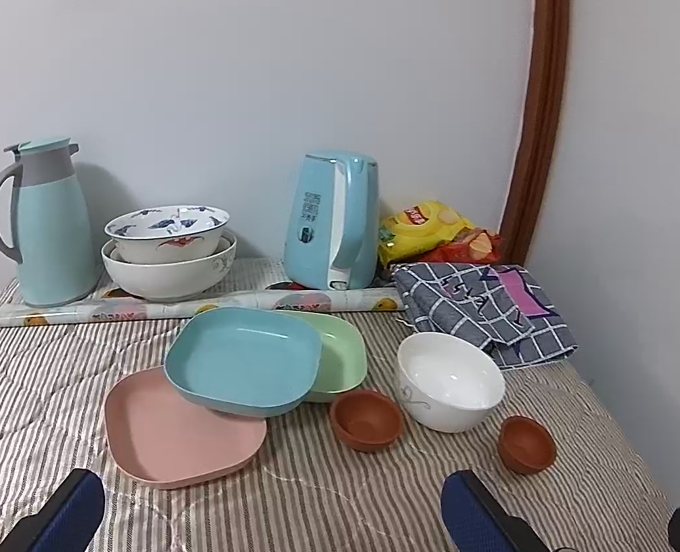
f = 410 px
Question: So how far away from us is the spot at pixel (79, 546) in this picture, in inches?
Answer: 2.6 in

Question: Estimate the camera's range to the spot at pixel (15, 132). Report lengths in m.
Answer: 0.468 m

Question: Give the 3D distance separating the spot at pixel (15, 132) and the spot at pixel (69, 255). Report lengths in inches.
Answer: 10.1 in

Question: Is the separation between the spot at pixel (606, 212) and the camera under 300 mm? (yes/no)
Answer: No

